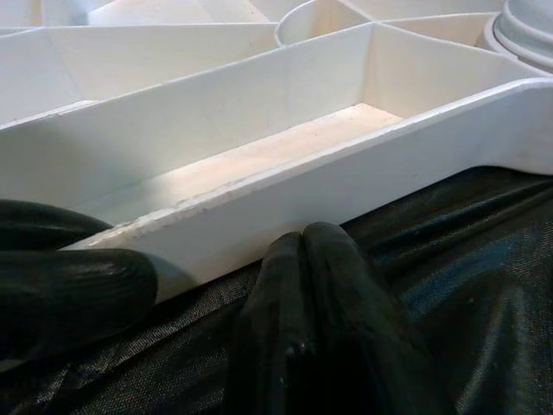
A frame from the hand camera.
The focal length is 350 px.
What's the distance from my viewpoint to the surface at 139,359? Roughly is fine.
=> Estimated at 8 centimeters.
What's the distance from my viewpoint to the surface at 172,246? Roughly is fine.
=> Estimated at 8 centimeters.
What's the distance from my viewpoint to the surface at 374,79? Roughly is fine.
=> Estimated at 16 centimeters.
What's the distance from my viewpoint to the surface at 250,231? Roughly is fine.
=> Estimated at 8 centimeters.
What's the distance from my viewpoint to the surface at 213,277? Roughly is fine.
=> Estimated at 9 centimeters.
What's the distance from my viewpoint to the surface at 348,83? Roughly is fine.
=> Estimated at 16 centimeters.
